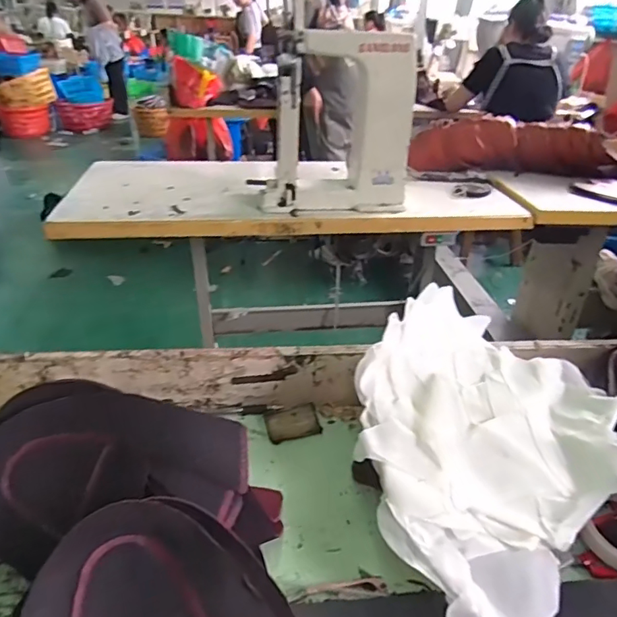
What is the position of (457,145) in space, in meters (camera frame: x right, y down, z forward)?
(0.491, -0.536, 1.640)

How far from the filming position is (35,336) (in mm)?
2395

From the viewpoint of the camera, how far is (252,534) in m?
0.424

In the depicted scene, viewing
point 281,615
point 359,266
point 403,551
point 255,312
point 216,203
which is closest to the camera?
point 281,615

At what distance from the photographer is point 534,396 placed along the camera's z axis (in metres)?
0.525

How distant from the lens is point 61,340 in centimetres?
229.7

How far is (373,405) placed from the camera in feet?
1.693

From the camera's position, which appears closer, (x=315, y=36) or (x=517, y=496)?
(x=517, y=496)

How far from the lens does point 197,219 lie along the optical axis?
1.228 metres

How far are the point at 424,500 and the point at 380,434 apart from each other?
0.240ft

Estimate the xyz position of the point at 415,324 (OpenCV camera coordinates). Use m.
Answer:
(0.119, 0.018, 0.552)

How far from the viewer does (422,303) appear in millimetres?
560

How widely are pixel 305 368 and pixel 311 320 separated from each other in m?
1.366

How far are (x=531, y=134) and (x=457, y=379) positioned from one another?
4.756 ft

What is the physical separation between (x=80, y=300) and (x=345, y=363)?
2.362m

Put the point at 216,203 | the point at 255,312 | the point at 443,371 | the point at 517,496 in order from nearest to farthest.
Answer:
the point at 517,496, the point at 443,371, the point at 216,203, the point at 255,312

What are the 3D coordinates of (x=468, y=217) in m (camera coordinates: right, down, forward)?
(0.423, -0.240, 1.320)

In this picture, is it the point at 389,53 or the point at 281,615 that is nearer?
the point at 281,615

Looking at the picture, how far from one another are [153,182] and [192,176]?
116mm

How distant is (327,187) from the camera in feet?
4.390

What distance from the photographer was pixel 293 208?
1.298 meters

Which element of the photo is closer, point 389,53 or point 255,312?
point 389,53

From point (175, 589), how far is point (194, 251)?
1348 millimetres
